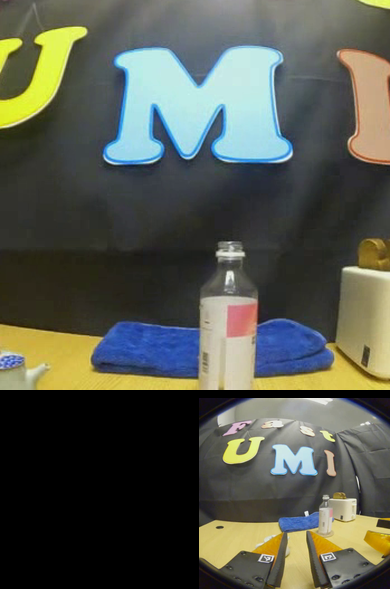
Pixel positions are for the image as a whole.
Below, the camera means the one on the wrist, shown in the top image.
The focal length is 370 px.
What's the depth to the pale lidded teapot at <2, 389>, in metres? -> 0.239
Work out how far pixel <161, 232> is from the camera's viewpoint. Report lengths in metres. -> 0.628
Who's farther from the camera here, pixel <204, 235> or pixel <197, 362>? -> pixel <204, 235>
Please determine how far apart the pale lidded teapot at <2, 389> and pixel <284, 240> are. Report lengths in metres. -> 0.528
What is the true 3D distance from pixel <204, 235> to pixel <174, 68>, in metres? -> 0.398
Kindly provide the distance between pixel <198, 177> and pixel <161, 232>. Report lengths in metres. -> 0.130
